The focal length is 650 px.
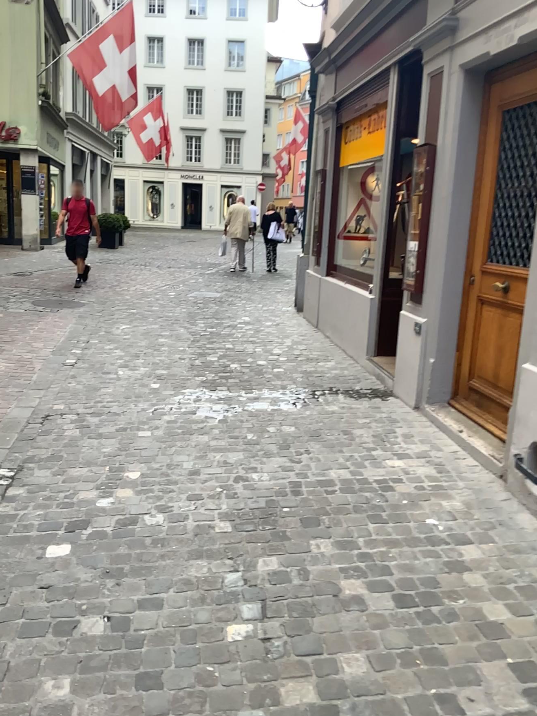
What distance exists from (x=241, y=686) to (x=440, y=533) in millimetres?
1265

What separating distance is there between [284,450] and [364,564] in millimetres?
1272

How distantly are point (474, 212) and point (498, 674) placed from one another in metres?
3.01

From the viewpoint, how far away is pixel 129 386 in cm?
496

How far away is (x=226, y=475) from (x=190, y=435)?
2.05ft

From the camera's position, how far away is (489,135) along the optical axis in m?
4.10

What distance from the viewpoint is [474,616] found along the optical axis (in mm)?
2334

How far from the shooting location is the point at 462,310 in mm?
4416

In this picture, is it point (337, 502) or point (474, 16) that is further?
point (474, 16)

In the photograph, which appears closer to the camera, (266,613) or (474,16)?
(266,613)

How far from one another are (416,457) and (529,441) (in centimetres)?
70

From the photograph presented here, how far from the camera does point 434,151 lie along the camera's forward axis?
442 centimetres

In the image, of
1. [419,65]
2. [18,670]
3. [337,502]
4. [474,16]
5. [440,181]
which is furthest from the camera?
[419,65]

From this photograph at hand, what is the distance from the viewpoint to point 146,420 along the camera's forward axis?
169 inches

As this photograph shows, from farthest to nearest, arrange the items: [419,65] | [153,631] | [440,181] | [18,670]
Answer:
1. [419,65]
2. [440,181]
3. [153,631]
4. [18,670]

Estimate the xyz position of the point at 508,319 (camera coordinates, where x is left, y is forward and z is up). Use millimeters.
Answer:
(-1462, 3953, 235)

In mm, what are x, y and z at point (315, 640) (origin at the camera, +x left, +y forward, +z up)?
(-157, 2187, -945)

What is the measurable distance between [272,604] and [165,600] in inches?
15.4

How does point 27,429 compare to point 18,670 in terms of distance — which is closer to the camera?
point 18,670

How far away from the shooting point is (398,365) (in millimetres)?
4829

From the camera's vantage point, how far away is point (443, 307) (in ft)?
14.5

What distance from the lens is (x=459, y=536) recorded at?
2.88 metres

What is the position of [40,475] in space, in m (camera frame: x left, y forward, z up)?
(1.21, 3.44, -0.62)
